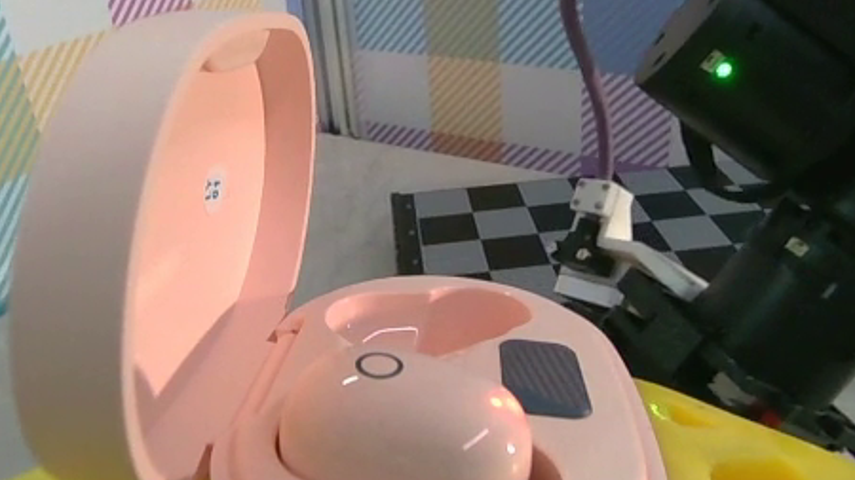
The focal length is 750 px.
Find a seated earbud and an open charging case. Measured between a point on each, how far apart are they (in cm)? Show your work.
Seated earbud: pixel (403, 439), depth ≈ 5.8 cm
Open charging case: pixel (162, 262), depth ≈ 7.4 cm
Difference across the image ≈ 2.7 cm
Depth difference = 7.4 - 5.8 = 1.6 cm
Total distance = √(difference across the image² + depth difference²) = √(2.7² + 1.6²) = 3.1 cm
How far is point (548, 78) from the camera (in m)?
0.742
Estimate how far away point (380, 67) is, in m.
0.843
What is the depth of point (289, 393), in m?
0.065
